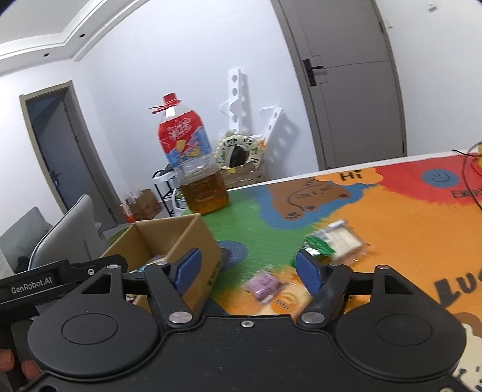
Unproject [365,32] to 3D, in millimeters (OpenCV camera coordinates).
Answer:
(939, -1326, 1232)

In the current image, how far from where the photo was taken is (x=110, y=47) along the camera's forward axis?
1.697m

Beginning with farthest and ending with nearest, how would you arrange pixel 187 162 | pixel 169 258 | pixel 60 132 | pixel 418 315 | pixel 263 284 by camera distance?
pixel 60 132 → pixel 187 162 → pixel 263 284 → pixel 169 258 → pixel 418 315

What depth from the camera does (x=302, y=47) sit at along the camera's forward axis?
4.736 ft

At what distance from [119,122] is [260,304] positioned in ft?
8.523

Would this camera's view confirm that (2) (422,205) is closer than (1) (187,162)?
Yes

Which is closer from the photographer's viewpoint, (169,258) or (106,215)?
(169,258)

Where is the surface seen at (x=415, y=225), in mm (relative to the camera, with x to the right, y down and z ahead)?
(261, 41, 276)

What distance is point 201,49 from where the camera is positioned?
63.58 inches

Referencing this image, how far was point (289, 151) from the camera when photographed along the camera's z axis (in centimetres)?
191.5

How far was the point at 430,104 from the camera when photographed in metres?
0.982

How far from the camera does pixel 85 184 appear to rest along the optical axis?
7.687ft

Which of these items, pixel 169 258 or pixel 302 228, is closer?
pixel 169 258

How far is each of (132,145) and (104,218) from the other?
107.3 cm

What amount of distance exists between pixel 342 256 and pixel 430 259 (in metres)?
0.129

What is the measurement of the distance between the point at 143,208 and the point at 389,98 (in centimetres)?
269.8

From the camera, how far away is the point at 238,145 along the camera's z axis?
5.394 ft

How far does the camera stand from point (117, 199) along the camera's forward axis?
2.503 m

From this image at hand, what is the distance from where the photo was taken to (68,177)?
2259mm

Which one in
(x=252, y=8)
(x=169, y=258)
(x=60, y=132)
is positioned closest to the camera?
(x=169, y=258)

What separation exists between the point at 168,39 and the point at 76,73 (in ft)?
4.642

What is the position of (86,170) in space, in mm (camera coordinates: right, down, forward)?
(-2005, -358, 2287)

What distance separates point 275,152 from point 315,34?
1.104 meters
